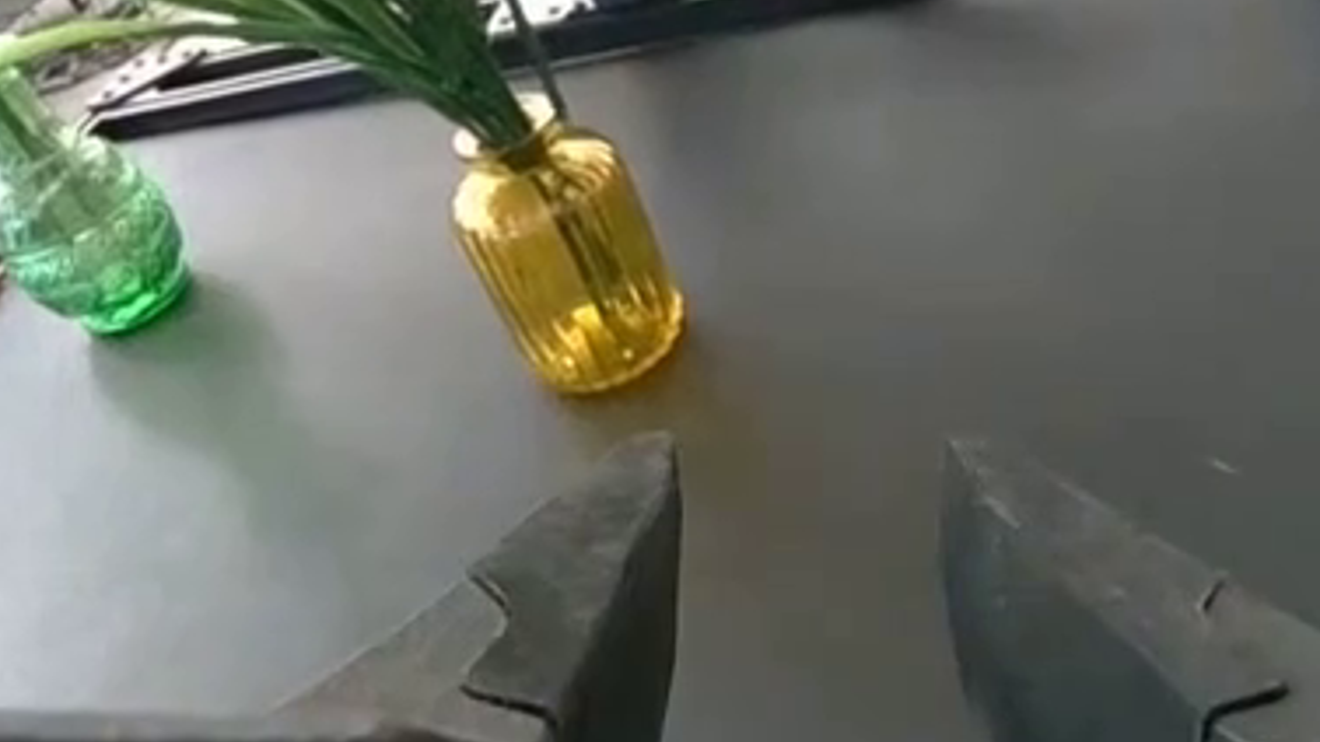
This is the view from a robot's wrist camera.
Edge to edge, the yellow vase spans 6.0 cm.
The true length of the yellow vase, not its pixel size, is 9.1 cm.
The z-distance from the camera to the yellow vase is 36.8 cm.
